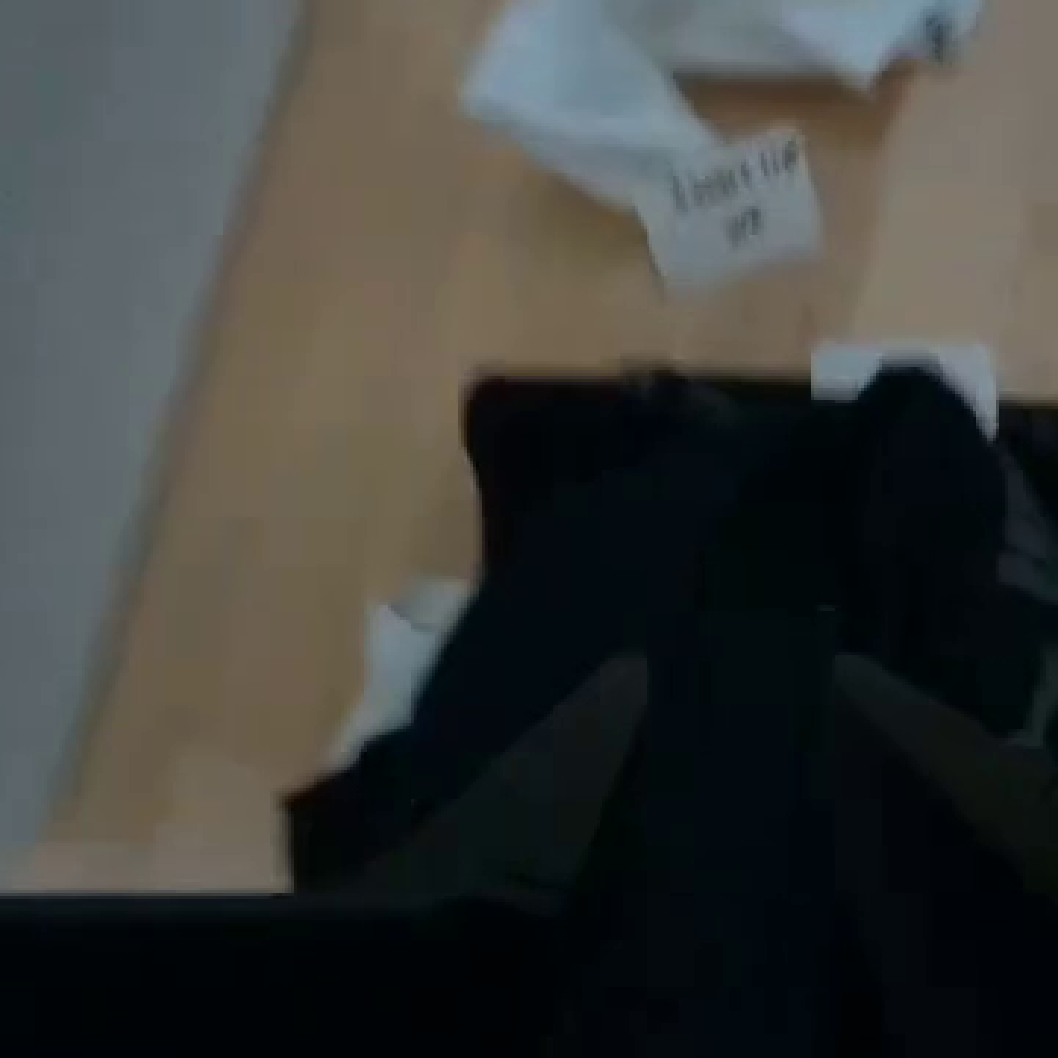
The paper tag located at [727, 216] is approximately 3.5 centimeters in width.
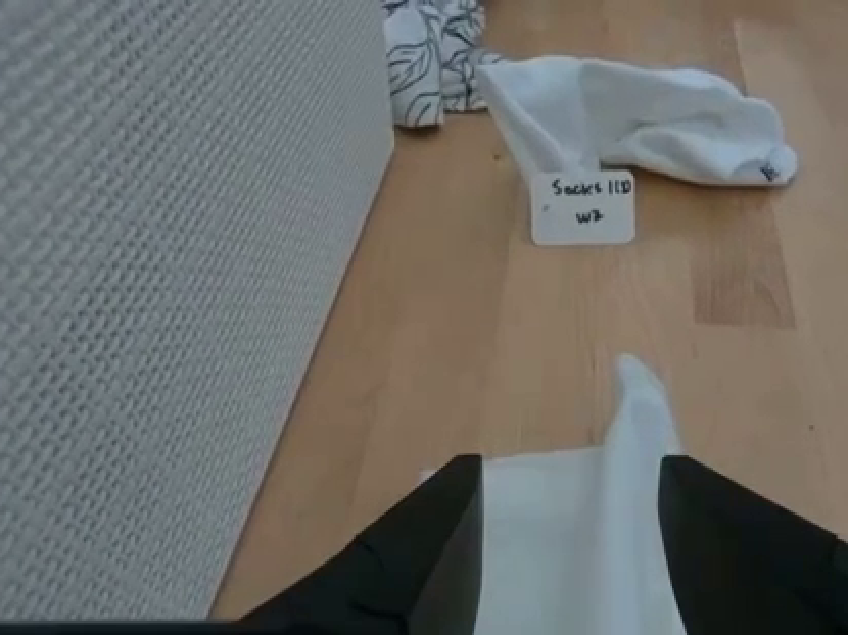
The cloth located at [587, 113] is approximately 4.5 centimeters in width.
